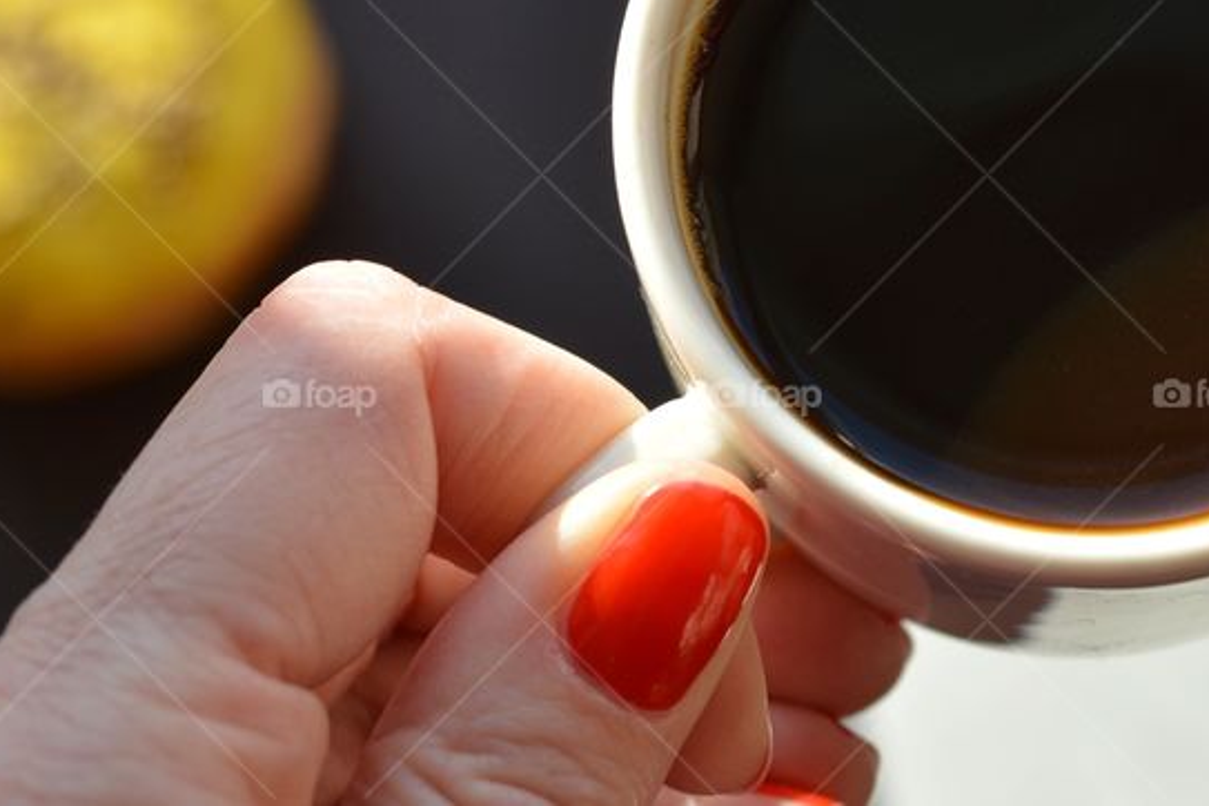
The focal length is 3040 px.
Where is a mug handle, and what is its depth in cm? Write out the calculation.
Location: (666, 444)
Endpoints: (537, 510), (726, 430)
Span in pixels = sqrt((726 - 537)^2 + (510 - 430)^2) = 205 px
Actual span ≈ 1.8 cm
Distance from the camera = focal length * actual span / span in pixels = 3040 * 1.8 / 205 = 26.7 cm
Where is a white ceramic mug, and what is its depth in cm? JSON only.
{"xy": [909, 517], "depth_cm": 24.3}
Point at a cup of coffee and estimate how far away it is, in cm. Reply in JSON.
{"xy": [1078, 159], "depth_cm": 28.4}
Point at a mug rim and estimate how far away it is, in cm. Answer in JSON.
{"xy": [1101, 544], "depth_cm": 24.3}
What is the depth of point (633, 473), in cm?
26.0
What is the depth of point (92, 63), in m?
0.361
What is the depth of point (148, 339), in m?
0.367
